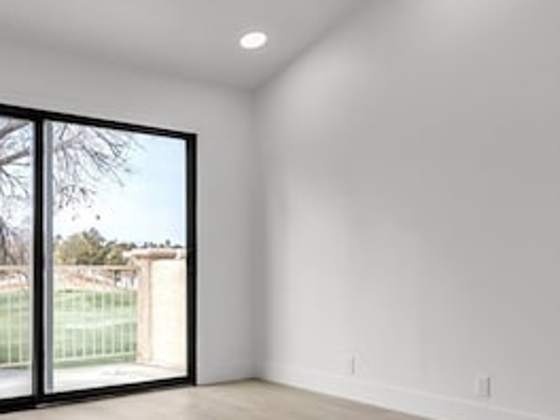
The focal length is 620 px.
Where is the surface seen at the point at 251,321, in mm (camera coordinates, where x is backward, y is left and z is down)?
(-5017, 242, 925)

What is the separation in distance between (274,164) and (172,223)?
93 centimetres

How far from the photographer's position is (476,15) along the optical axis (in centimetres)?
370

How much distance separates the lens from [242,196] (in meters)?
5.06

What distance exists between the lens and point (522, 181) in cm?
339

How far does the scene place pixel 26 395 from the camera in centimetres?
391

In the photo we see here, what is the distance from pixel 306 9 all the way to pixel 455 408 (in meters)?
2.71

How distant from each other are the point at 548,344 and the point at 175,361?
9.85ft

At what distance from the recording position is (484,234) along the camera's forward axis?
351 centimetres

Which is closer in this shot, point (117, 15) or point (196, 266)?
point (117, 15)

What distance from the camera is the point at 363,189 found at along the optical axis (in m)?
4.23

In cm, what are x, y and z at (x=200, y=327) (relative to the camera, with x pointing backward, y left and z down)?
(-470, 62, 92)

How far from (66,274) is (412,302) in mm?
2545

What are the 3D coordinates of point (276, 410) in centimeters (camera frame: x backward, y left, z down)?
(-385, 2, 128)

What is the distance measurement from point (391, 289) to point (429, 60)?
4.66ft

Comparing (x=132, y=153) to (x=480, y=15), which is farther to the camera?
(x=132, y=153)

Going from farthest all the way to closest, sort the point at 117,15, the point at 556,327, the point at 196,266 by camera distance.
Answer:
the point at 196,266 > the point at 117,15 > the point at 556,327

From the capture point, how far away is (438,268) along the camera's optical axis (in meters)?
3.72

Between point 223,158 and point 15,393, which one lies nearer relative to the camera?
point 15,393

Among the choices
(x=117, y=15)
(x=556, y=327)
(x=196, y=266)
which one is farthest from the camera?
(x=196, y=266)

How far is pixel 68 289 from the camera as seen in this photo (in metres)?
4.73

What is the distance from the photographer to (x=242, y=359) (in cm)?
494

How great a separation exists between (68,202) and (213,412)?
1801 millimetres
